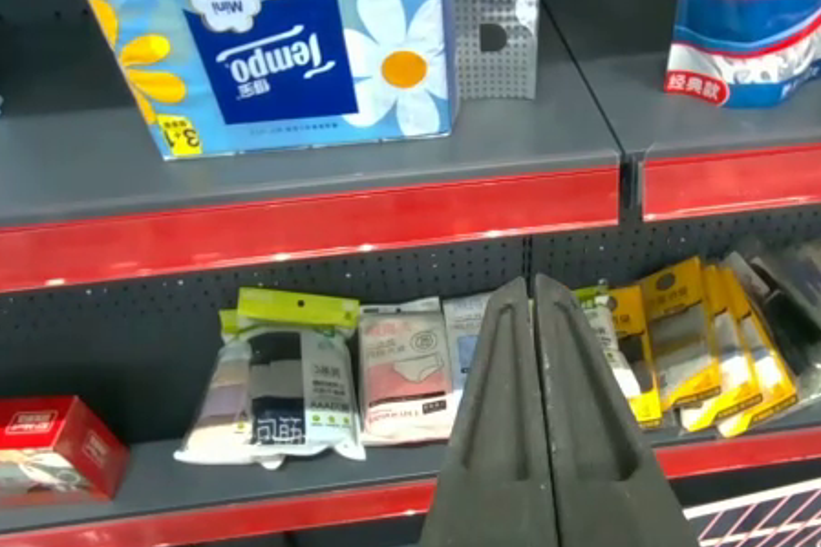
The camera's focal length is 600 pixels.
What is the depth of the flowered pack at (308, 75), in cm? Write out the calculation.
Real size ≈ 20.5 cm
Edge pixels: (125, 75), (452, 75)
Size in the image = 452 − 125 = 327 px
Distance from the camera = focal length × real size / size in the image = 600 × 20.5 / 327 = 37.6 cm
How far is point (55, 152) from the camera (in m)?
0.421
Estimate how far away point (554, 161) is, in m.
0.413
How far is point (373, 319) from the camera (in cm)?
80.6
